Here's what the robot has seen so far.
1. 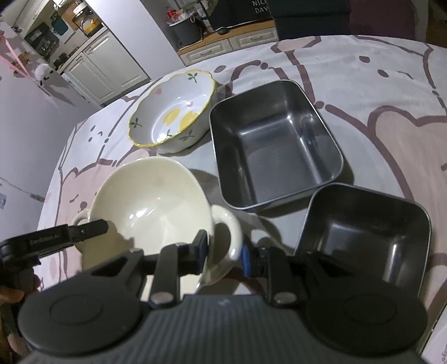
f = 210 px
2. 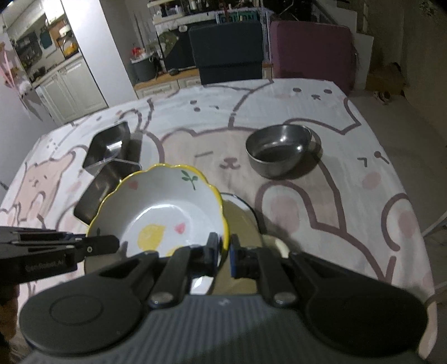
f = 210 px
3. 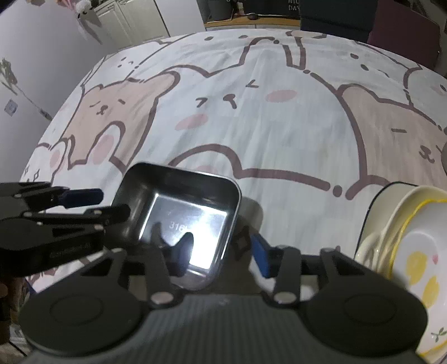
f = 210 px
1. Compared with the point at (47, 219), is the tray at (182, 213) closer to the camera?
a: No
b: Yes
a
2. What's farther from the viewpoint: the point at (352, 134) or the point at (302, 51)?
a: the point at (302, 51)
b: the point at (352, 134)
a
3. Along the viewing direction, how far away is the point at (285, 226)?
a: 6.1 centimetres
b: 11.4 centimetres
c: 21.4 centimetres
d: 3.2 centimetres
c
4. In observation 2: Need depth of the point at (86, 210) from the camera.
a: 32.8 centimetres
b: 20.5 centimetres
a
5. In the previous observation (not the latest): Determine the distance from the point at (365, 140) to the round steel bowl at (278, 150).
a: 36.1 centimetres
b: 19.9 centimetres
b
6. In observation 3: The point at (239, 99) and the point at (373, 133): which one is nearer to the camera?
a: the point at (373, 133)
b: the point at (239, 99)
a
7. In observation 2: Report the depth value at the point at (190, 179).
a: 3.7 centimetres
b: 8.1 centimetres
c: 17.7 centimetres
c
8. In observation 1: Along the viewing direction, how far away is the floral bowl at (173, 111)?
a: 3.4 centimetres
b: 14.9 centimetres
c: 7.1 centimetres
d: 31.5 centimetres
d
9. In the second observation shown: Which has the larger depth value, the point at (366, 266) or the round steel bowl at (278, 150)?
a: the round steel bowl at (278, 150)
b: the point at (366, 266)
a
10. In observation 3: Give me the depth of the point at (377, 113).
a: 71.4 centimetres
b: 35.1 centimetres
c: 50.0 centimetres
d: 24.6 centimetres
d
